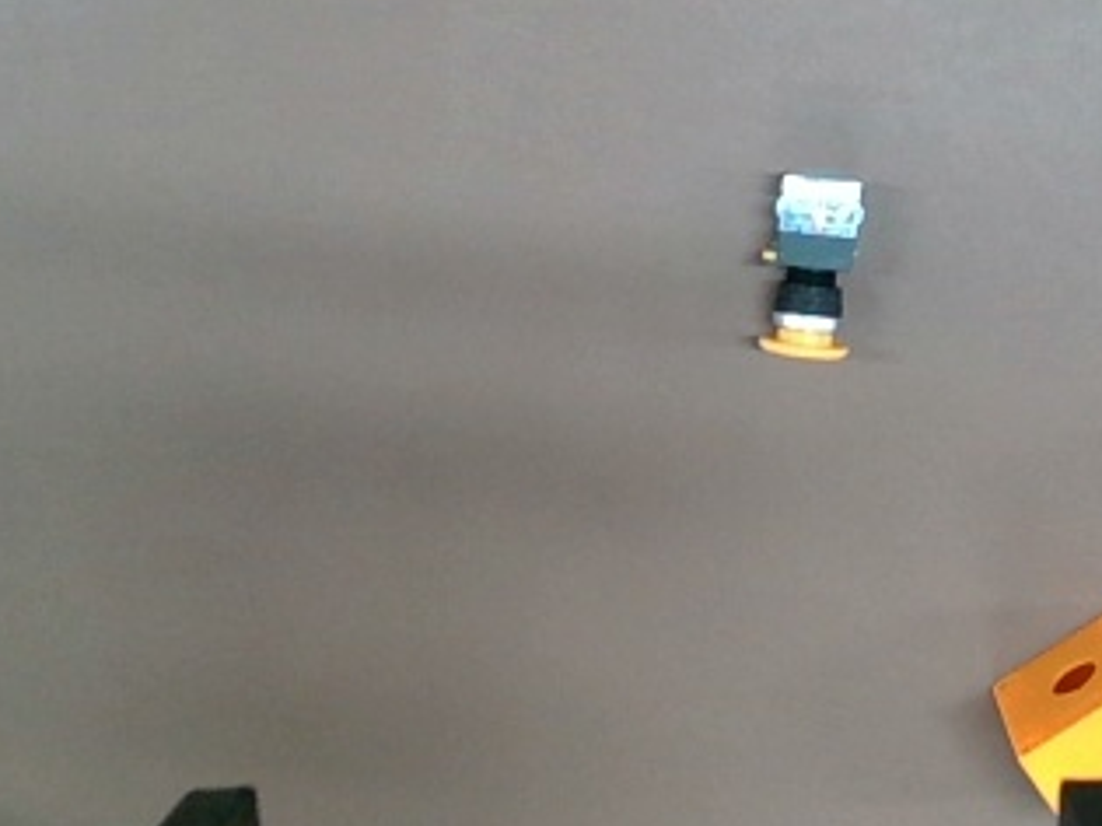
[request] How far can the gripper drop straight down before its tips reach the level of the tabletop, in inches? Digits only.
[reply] 17.3
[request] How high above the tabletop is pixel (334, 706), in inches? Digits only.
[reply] 0.0
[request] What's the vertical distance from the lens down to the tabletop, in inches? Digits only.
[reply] 23.3
